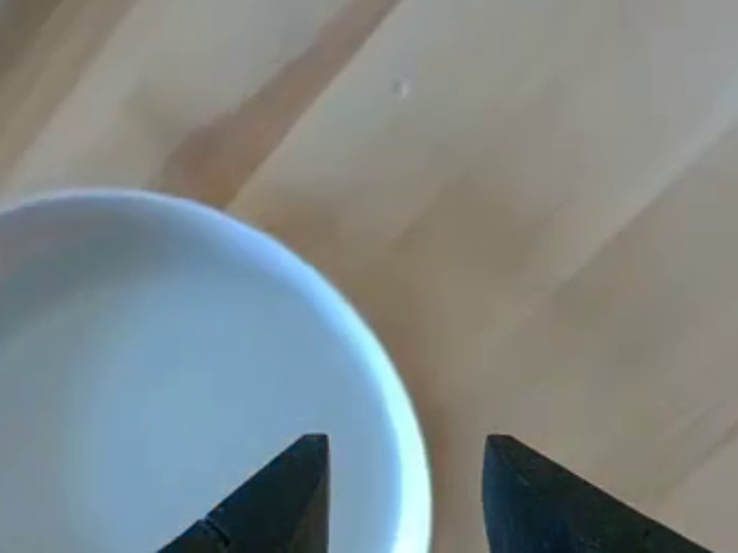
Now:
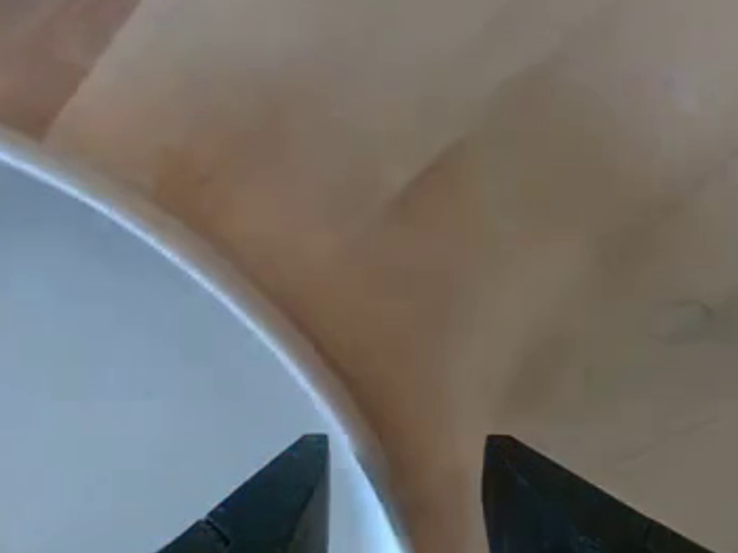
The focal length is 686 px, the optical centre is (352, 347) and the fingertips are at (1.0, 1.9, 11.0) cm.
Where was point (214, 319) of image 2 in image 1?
[329, 344]
